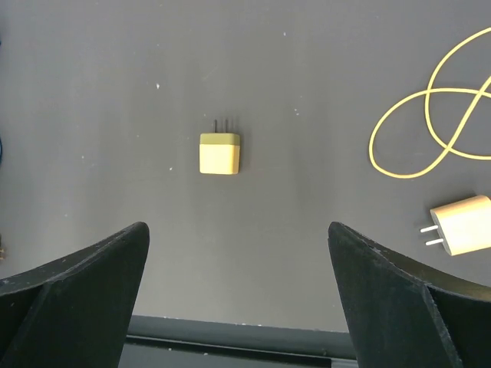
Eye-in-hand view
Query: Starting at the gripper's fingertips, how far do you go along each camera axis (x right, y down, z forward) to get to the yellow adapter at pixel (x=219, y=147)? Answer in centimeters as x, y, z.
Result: (-2.5, -6.2, 17.8)
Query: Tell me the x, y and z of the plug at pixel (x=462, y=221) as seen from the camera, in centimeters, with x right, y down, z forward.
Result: (18.7, 3.0, 25.5)
